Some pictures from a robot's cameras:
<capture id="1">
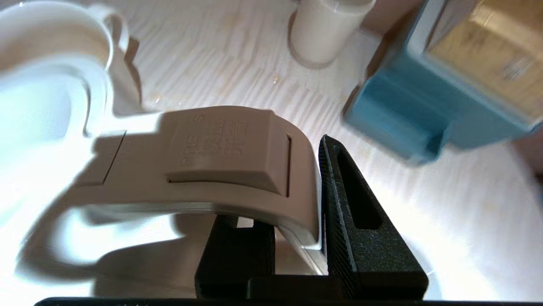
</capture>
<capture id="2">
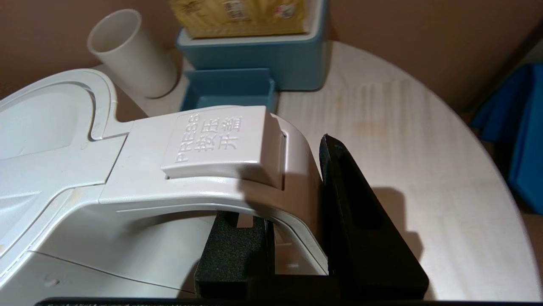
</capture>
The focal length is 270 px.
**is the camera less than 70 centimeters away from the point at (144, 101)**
yes

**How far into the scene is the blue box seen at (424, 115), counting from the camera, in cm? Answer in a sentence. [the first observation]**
The blue box seen at (424, 115) sits 32.7 centimeters from the camera.

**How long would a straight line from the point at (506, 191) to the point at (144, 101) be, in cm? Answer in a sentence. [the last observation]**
The point at (506, 191) and the point at (144, 101) are 45.8 centimeters apart.

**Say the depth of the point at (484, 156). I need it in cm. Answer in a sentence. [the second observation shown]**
Looking through the camera, the point at (484, 156) is about 27.4 centimeters away.

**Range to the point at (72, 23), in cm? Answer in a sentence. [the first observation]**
The point at (72, 23) lies at roughly 22.3 centimeters from the camera.

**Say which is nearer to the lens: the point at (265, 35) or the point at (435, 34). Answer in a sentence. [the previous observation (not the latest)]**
Comparing the point at (265, 35) and the point at (435, 34), the smaller distance from the camera belongs to the point at (435, 34).

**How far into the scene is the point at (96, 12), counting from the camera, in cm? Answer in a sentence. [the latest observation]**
Measured from the camera, the point at (96, 12) is 39.3 centimeters away.

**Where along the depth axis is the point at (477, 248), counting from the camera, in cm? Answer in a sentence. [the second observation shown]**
The point at (477, 248) is at a depth of 24.2 centimeters.

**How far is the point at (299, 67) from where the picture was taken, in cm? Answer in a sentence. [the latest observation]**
The camera is separated from the point at (299, 67) by 31.0 centimeters.

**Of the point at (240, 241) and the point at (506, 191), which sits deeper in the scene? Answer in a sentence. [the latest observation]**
Between the point at (240, 241) and the point at (506, 191), the more distant from the lens is the point at (506, 191).

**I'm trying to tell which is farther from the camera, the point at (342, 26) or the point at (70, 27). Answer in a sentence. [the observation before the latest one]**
Depth comparison of the point at (342, 26) and the point at (70, 27): the farther is the point at (342, 26).

